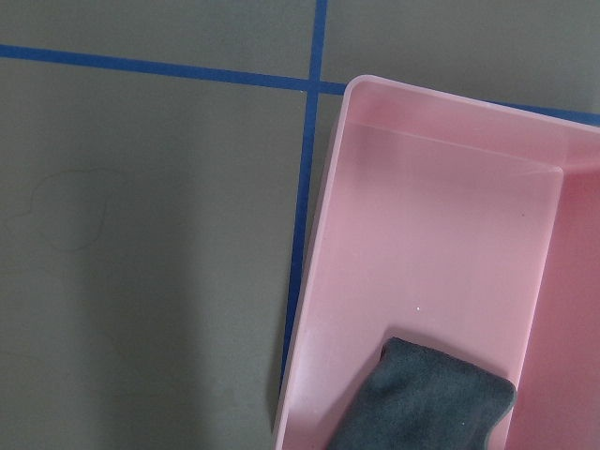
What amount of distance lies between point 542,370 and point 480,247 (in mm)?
124

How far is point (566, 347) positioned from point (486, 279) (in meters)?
0.084

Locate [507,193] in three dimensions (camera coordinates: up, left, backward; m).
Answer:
(0.028, -0.191, -0.401)

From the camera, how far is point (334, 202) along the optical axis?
0.387 meters

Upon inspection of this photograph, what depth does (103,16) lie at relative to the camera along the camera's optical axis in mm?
363

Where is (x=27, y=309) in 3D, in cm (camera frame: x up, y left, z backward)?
(-7.4, 23.5, -37.2)

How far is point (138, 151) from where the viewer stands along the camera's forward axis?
0.372 meters

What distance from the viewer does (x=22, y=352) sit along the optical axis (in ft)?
1.226

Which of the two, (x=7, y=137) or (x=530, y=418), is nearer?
(x=7, y=137)

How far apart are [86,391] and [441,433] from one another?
31.6cm

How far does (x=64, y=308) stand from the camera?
0.375m

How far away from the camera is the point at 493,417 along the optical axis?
39.8cm

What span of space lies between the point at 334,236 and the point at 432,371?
0.148 metres

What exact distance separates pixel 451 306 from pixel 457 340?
34 mm

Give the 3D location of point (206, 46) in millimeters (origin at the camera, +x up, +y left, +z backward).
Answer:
(152, 81, -372)

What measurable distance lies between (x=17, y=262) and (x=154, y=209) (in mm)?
124

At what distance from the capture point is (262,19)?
1.229 ft

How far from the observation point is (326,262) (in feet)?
1.280

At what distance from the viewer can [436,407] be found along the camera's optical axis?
1.267 ft

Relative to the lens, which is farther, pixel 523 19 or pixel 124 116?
pixel 523 19
